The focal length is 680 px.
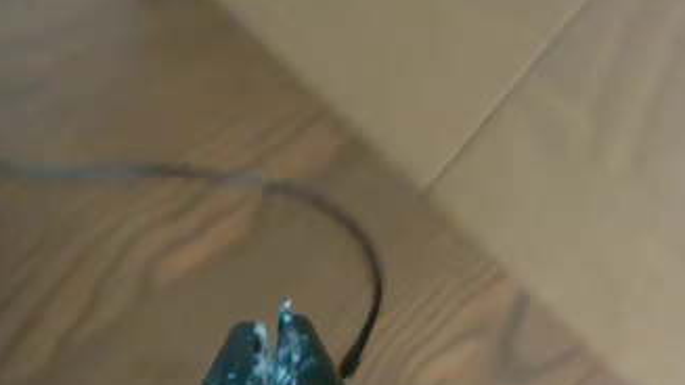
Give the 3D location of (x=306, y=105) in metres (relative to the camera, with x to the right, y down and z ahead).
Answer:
(-0.036, -0.085, 0.661)

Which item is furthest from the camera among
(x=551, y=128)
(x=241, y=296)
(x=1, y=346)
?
(x=551, y=128)

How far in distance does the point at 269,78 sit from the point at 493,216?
247mm

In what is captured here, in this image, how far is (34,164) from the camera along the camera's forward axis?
0.476 metres

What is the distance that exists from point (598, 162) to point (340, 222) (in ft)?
0.682

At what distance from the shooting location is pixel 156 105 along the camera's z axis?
1.869ft

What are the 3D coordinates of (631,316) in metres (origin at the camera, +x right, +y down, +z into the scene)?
(0.233, 0.101, 0.596)

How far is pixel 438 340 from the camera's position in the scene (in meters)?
0.544

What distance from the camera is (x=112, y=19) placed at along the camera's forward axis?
615mm

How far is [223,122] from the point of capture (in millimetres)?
594

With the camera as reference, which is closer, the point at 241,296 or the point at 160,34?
the point at 241,296

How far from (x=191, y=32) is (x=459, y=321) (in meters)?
0.367

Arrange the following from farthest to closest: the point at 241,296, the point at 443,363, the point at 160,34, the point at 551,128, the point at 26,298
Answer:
the point at 160,34, the point at 551,128, the point at 443,363, the point at 241,296, the point at 26,298

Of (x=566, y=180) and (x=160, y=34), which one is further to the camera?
(x=160, y=34)

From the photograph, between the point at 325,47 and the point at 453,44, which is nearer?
the point at 453,44

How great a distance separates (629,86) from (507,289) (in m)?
0.199

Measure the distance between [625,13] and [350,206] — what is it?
0.839ft

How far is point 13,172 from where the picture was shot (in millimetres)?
463

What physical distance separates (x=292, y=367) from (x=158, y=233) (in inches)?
16.83

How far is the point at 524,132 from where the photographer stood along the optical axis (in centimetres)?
58.3

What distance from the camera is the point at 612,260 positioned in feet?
1.919

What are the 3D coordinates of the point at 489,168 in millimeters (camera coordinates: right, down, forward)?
(125, -22, 613)

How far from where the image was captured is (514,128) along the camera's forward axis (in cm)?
58.6
